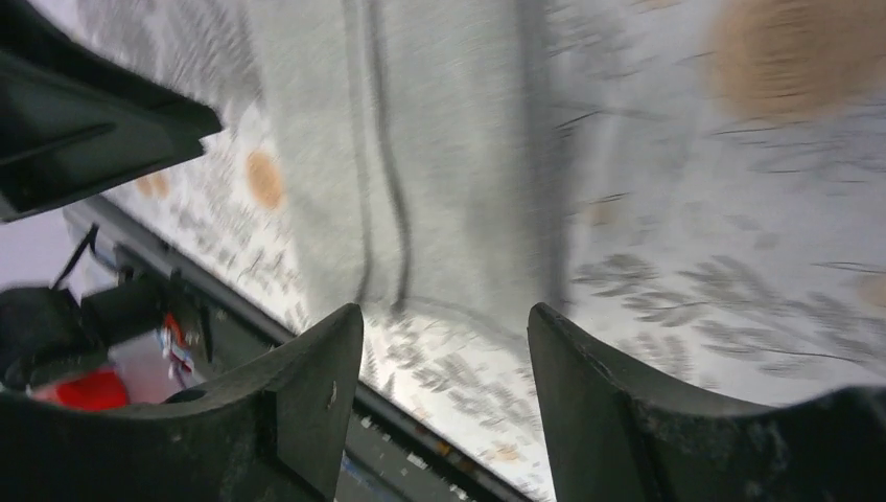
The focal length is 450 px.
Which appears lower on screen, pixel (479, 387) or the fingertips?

pixel (479, 387)

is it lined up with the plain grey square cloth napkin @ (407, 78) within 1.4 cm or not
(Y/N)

N

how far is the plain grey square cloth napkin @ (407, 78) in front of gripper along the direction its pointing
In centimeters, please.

11.6

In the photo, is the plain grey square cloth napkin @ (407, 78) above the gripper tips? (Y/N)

Y

